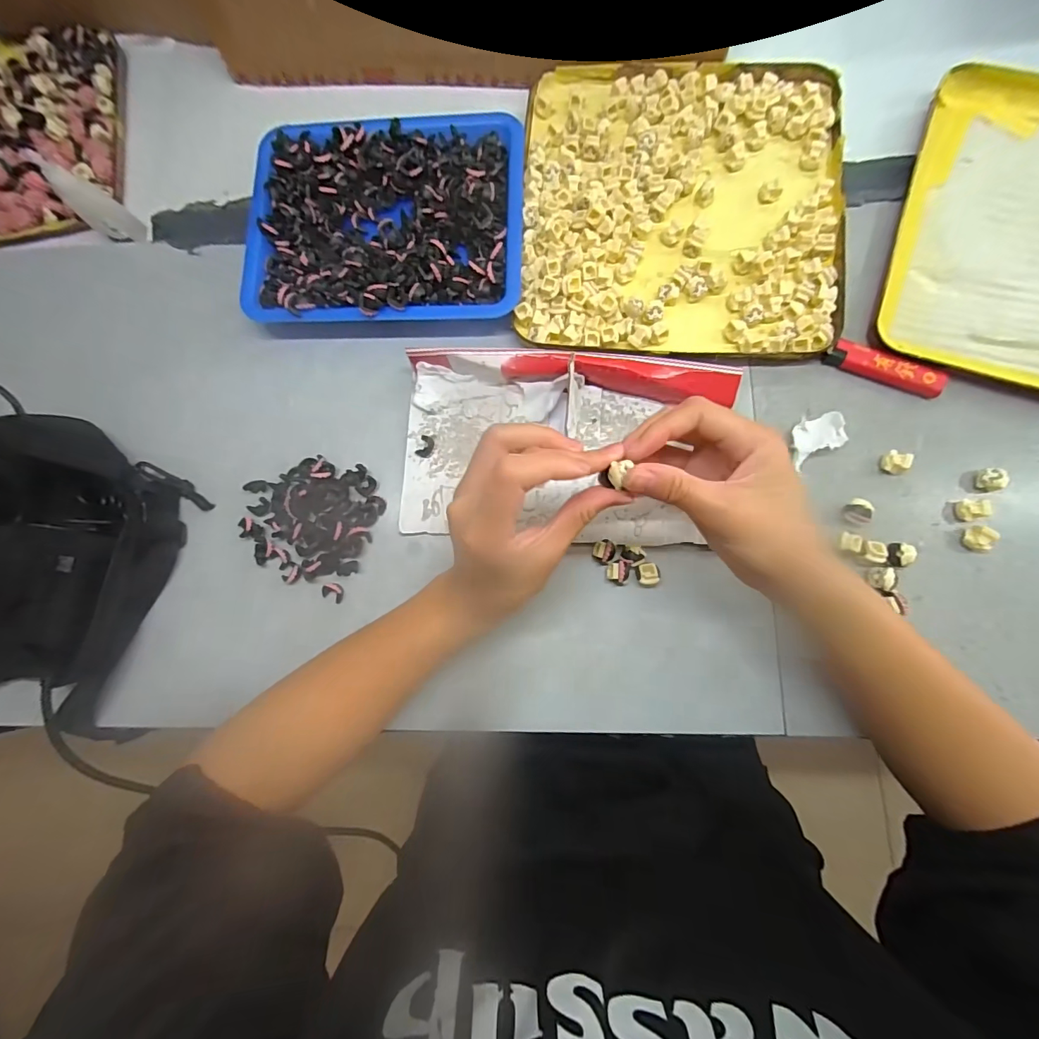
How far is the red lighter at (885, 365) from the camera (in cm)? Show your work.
Opposite edges: (829, 350), (944, 388)
Physical span ≈ 8.8 cm
Span in pixels = √((944 − 829)² + (388 − 350)²) = 121 px
Focal length ≈ 450 px
Depth = focal length × physical span ÷ span in pixels = 450 × 8.8 ÷ 121 = 32.7 cm
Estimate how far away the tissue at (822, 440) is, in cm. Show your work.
Opposite edges: (791, 449), (844, 419)
Physical span ≈ 4.3 cm
Span in pixels = √((844 − 791)² + (449 − 419)²) = 61 px
Depth = focal length × physical span ÷ span in pixels = 450 × 4.3 ÷ 61 = 31.7 cm
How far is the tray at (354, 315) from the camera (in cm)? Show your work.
Opposite edges: (248, 218), (520, 217)
Physical span ≈ 21.6 cm
Span in pixels = √((520 − 248)² + (218 − 217)²) = 272 px
Depth = focal length × physical span ÷ span in pixels = 450 × 21.6 ÷ 272 = 35.7 cm
